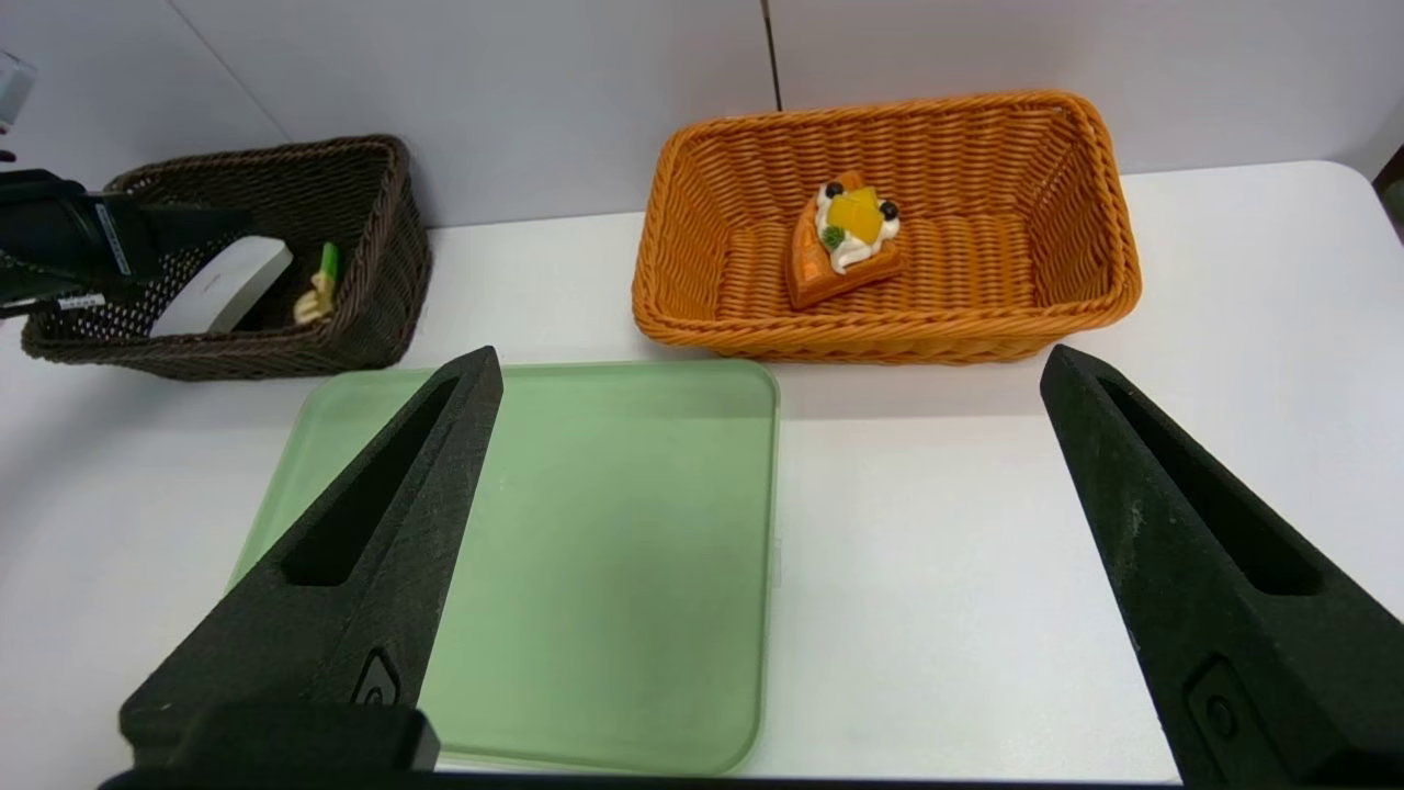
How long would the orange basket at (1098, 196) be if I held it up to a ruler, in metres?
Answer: 0.296 m.
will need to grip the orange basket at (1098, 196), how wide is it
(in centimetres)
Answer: 18.2 cm.
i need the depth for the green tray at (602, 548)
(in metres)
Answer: 0.462 m.
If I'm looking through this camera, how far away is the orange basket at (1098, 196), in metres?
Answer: 0.427 m.
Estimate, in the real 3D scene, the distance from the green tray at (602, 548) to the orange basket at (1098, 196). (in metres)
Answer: 0.376 m.
